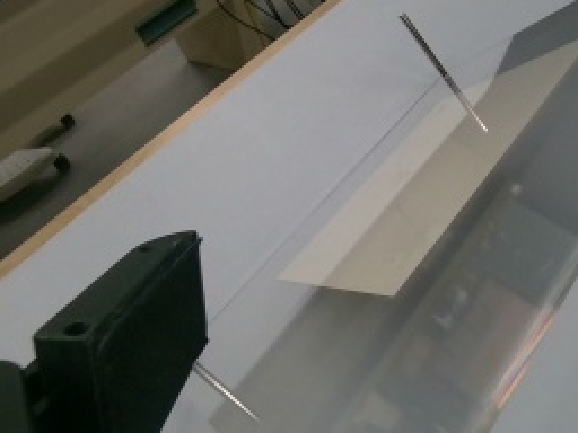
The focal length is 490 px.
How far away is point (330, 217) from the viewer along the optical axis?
0.358m

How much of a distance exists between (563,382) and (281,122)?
1.084ft

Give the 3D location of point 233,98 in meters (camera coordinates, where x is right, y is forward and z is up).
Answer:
(-0.056, 0.531, 0.125)

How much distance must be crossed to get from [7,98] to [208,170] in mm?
1109

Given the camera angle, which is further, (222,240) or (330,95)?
(330,95)

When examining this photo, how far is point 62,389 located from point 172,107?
195.7 cm

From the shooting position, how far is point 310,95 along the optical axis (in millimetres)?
484

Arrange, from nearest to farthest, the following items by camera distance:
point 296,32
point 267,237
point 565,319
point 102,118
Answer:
point 565,319
point 267,237
point 296,32
point 102,118

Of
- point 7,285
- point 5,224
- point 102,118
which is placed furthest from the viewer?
point 102,118

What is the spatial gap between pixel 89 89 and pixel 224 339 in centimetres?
132.0

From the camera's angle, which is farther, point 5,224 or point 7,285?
point 5,224

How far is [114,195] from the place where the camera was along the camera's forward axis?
482 mm

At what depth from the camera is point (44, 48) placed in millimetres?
1346

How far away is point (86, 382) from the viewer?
0.065 meters

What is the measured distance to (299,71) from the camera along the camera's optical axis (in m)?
0.524

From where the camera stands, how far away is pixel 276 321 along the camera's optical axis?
30.8cm

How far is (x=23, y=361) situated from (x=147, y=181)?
0.183m

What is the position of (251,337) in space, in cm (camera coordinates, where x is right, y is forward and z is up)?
(-2.2, 30.9, -7.5)

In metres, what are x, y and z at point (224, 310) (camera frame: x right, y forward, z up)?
(-0.042, 0.335, -0.063)

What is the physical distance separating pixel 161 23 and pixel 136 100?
608 mm

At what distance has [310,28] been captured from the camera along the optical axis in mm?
587

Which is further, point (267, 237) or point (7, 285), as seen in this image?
point (7, 285)

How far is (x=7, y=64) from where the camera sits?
1307 millimetres
